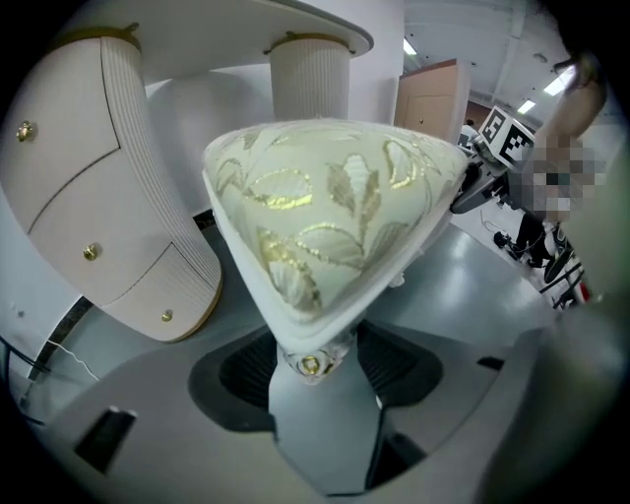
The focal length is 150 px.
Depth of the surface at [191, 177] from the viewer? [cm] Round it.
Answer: 66 centimetres
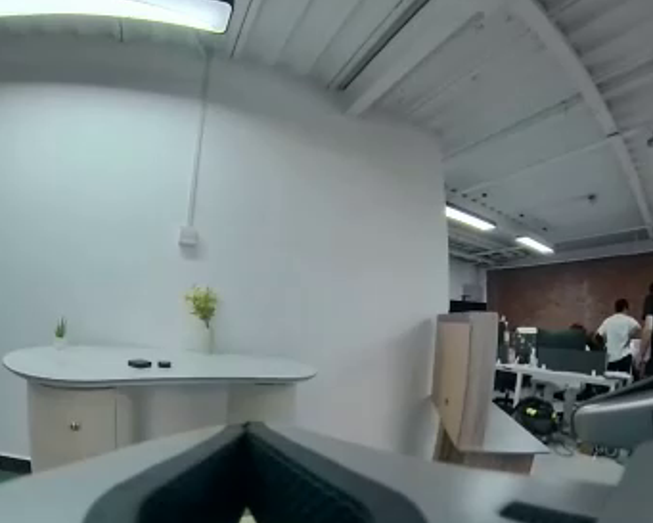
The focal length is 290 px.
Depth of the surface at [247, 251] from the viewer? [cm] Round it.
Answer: 148 centimetres
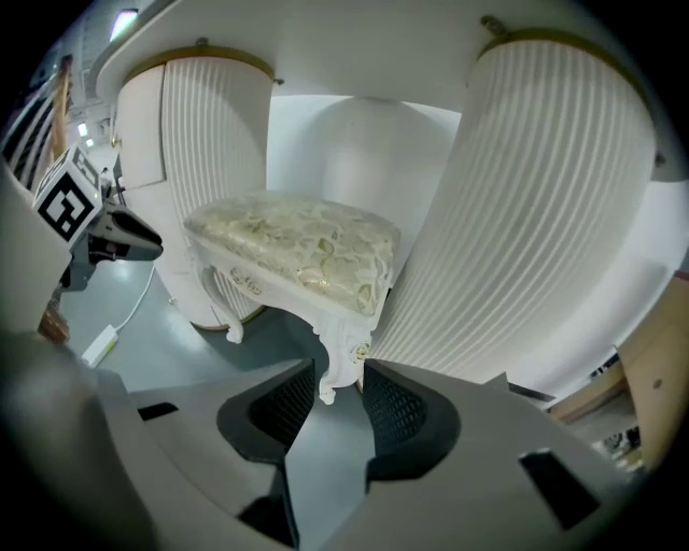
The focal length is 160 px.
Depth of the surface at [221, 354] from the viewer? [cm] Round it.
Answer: 40 centimetres
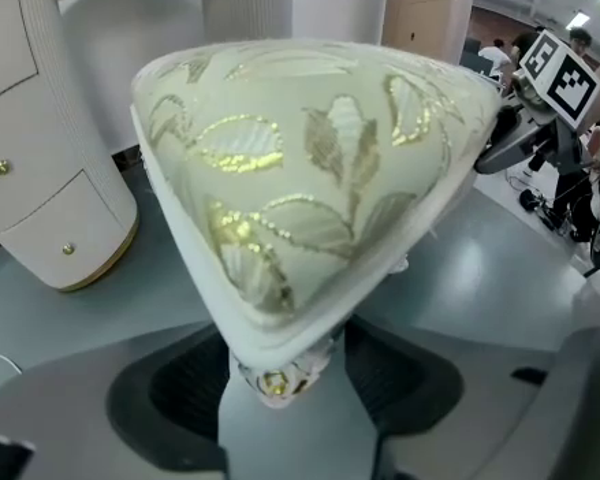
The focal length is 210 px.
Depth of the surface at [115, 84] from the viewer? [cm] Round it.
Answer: 48 centimetres
